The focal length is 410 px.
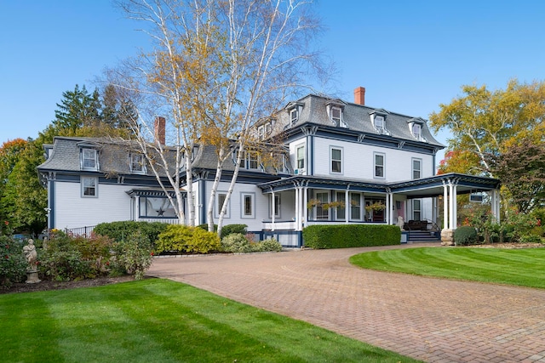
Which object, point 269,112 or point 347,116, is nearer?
point 269,112

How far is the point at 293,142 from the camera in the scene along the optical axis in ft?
92.2

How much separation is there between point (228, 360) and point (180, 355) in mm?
591

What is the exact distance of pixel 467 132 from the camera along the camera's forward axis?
36.5m

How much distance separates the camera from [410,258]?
15.6 m

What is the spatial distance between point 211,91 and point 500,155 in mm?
16842

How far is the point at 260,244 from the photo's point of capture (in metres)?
21.8

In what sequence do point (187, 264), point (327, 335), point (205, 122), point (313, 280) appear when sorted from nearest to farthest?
point (327, 335) < point (313, 280) < point (187, 264) < point (205, 122)

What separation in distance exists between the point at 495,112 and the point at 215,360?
3704 centimetres

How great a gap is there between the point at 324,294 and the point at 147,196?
20831 millimetres

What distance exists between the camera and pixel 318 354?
4.67 m

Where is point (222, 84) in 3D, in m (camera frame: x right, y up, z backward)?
(-2.46, 4.79, -20.33)

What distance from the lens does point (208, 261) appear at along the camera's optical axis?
1717 centimetres

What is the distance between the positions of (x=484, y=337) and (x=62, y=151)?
89.2 ft

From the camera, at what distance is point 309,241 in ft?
75.3

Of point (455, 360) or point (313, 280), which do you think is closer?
point (455, 360)

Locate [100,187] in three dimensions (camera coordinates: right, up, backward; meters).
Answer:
(-11.38, -0.39, -27.19)

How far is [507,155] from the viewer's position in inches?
906

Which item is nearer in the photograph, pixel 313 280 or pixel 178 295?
pixel 178 295

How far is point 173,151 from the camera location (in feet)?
100

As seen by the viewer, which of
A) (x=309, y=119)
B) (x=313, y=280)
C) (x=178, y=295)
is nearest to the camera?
(x=178, y=295)

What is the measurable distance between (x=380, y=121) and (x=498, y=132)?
13160mm

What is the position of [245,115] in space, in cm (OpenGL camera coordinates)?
(-139, 344, -2133)
